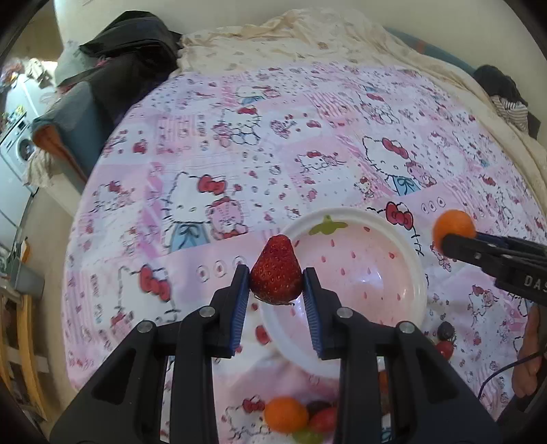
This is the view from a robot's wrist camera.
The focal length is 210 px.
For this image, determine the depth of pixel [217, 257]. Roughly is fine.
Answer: approx. 0.23 meters
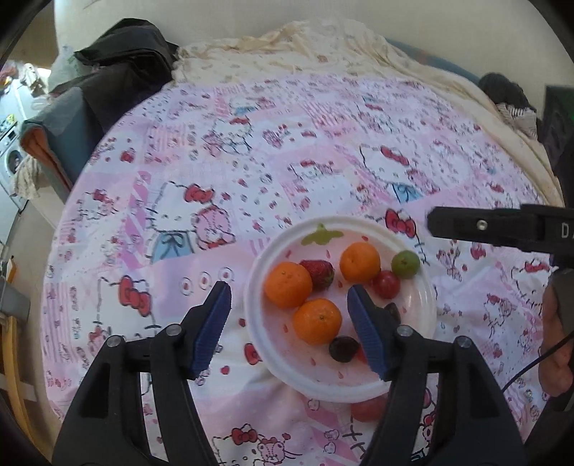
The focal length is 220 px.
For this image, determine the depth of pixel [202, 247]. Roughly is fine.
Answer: approx. 0.22 meters
